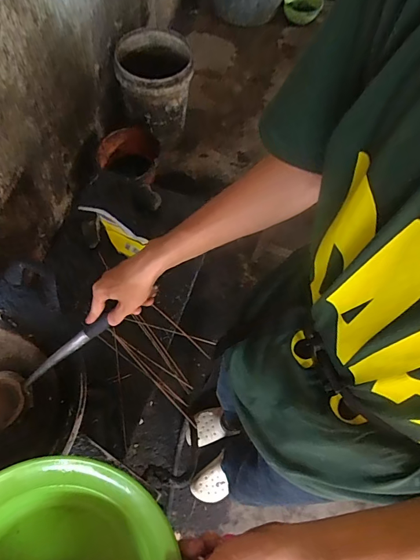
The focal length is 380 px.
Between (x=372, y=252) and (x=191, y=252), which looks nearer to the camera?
(x=372, y=252)

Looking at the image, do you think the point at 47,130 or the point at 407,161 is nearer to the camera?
the point at 407,161

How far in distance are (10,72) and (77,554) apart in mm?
1374

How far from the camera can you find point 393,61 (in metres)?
0.238

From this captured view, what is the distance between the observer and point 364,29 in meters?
0.277

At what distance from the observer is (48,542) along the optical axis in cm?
30.7

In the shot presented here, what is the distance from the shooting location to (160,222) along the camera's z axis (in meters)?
1.148

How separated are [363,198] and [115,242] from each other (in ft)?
2.768

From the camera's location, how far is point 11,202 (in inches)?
53.26

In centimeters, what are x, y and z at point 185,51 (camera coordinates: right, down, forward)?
(-15.1, -110.9, 202.3)

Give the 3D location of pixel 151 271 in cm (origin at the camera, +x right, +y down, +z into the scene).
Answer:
(-8.1, -0.5, 48.7)

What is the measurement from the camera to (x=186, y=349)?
1495 millimetres

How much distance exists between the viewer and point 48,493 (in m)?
0.312

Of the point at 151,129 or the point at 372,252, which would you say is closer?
the point at 372,252

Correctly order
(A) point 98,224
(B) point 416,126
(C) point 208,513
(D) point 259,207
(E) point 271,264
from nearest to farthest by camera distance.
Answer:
(B) point 416,126, (D) point 259,207, (A) point 98,224, (C) point 208,513, (E) point 271,264

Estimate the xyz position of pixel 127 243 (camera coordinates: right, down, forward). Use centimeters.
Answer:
(-23.4, -8.8, 102.1)

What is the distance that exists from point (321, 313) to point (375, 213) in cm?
12.4

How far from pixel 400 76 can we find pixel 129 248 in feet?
2.811

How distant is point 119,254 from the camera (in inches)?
42.27

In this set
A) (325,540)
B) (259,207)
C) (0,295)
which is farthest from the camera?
(0,295)

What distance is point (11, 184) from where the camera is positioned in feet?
4.349

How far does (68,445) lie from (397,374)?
1.573 feet

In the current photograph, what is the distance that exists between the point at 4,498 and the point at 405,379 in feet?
1.140
